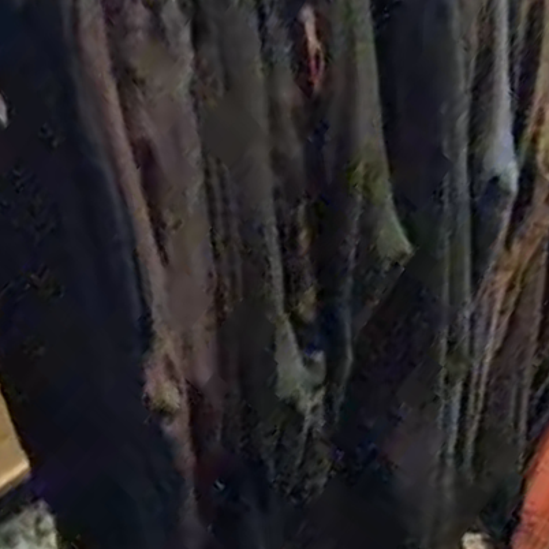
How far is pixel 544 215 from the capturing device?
3.534ft

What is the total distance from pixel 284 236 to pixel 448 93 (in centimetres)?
21.5

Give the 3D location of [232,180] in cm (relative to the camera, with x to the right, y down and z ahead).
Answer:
(-3.1, -6.7, 71.9)

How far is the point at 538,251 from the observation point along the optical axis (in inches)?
44.58

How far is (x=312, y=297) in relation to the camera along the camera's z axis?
2.689 ft

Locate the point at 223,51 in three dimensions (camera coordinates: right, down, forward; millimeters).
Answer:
(-35, -149, 674)

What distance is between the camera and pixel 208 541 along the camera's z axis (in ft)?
3.22

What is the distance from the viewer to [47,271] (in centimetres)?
76.5

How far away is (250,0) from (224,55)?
0.04 m

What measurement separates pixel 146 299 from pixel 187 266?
47mm

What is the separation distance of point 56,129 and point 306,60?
0.669ft

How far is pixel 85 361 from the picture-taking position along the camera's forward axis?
81.5 centimetres

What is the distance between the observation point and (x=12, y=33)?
0.62 m

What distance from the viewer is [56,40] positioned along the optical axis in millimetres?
609

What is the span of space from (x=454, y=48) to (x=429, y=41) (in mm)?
35

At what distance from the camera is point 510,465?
1.35m

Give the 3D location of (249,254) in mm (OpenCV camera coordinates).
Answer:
(-20, -14, 751)
